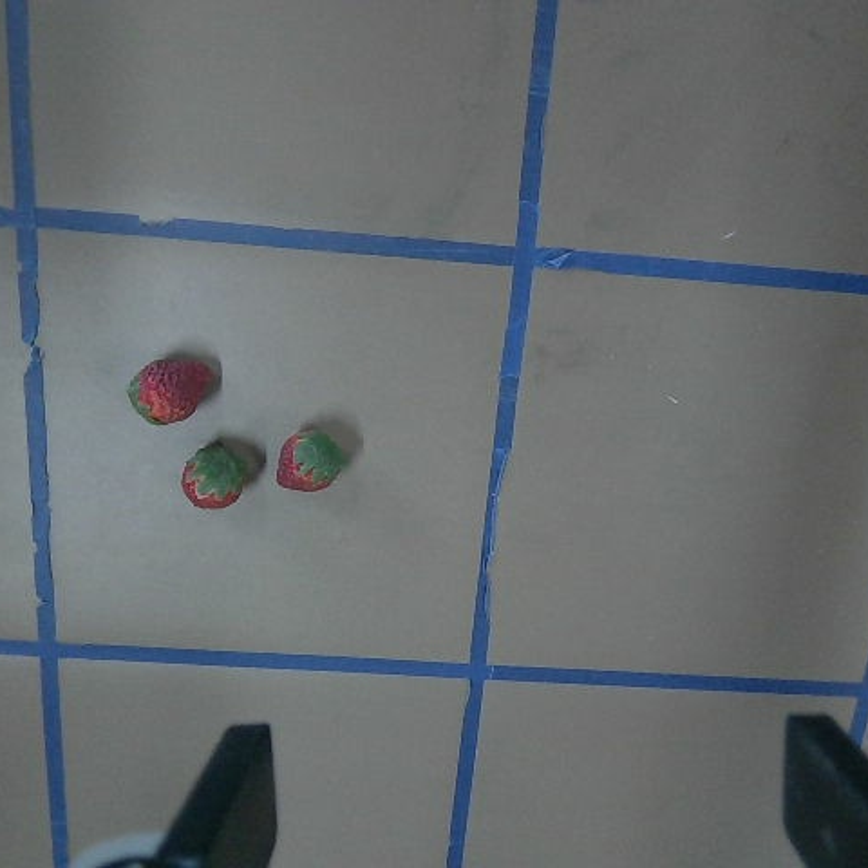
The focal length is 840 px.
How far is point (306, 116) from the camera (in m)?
0.395
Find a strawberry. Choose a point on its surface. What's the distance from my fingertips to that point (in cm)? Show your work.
Where the fingertips would meet: pixel (524, 739), depth ≈ 16.0 cm
Strawberry: pixel (310, 462), depth ≈ 41.5 cm
Forward = object depth - fingertip depth = 41.5 - 16.0 = 25.5 cm
Right of the fingertips ≈ -8.6 cm
Down from the fingertips ≈ -4.5 cm
Distance = √(forward² + right² + down²) = √(25.5² + (-8.6)² + (-4.5)²) = 27.3 cm
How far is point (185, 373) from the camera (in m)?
0.410
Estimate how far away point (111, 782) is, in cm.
49.7
